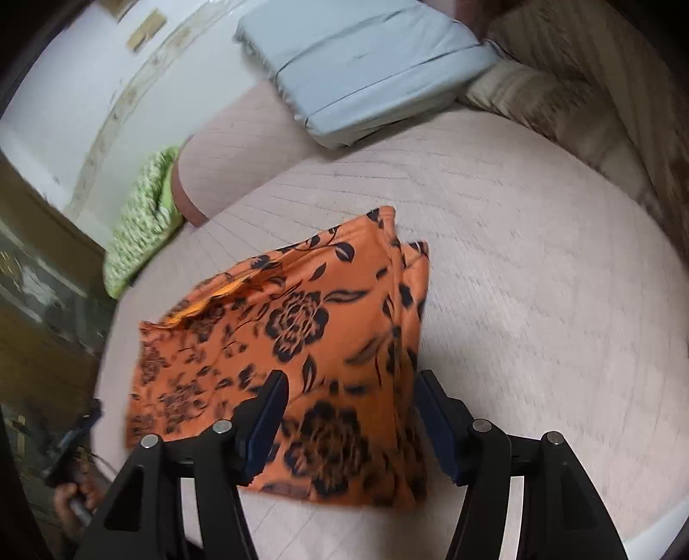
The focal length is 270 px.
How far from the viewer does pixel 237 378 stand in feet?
0.803

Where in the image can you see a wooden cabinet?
(35, 302)

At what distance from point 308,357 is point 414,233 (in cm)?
15.8

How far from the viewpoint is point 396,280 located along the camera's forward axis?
21.4 centimetres

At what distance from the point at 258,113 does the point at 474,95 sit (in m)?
0.454

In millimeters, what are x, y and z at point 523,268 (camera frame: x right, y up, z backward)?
(145, 22, -179)

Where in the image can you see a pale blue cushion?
[362, 65]

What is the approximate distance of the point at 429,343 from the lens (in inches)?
7.50

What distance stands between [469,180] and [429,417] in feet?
0.884

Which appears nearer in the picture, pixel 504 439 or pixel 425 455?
pixel 504 439

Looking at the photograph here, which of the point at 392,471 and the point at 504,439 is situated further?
the point at 392,471

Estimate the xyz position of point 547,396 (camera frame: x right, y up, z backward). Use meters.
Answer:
(0.130, -0.065, -0.124)

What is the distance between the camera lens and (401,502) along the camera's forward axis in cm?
12.5

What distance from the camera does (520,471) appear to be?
5.7 centimetres

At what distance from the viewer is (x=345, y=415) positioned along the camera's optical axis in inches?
6.82

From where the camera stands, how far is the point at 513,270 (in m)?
0.183

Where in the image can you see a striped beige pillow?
[560,99]

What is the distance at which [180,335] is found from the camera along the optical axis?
1.106 ft

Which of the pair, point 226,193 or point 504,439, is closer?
point 504,439

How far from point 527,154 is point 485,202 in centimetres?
11.9
